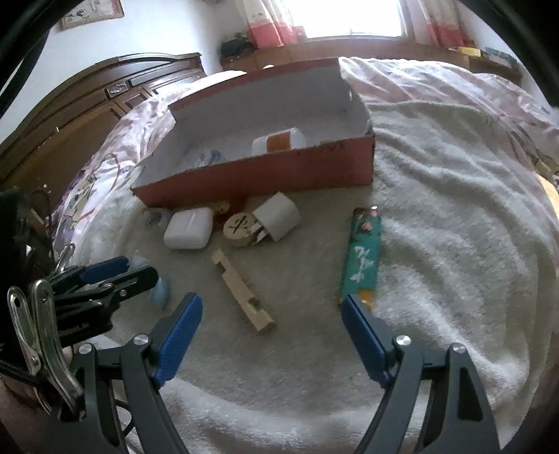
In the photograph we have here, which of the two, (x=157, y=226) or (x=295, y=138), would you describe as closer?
(x=295, y=138)

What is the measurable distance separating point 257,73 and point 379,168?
8.14 inches

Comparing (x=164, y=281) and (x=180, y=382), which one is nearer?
(x=180, y=382)

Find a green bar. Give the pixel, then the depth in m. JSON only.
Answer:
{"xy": [362, 258], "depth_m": 0.135}

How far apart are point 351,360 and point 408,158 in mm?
203

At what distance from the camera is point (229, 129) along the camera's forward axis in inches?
12.48

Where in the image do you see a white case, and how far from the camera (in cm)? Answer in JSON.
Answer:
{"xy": [189, 229], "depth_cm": 18.8}

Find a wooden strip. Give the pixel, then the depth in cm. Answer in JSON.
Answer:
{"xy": [243, 286], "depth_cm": 15.0}

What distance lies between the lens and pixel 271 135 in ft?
0.591

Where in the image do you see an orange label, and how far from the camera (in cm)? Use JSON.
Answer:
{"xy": [280, 140], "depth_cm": 17.3}

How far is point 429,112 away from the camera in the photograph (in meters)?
0.211

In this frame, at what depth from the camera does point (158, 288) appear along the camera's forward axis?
0.173 metres

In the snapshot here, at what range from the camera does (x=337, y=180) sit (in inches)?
7.08

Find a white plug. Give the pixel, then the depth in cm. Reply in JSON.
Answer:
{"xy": [278, 217], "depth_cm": 16.0}

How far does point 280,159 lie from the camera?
16.8 cm

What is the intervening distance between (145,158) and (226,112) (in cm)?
24.4

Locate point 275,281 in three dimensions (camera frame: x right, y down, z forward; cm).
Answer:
(0.3, 3.2, 15.6)

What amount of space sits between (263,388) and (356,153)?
0.187 m

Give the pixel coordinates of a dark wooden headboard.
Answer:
[87, 105]

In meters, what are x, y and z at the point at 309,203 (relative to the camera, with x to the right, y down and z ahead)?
(0.035, -0.032, 0.188)

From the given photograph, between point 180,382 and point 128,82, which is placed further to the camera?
point 128,82

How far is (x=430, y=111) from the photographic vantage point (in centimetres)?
21.1

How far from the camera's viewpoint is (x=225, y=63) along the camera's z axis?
5.875ft
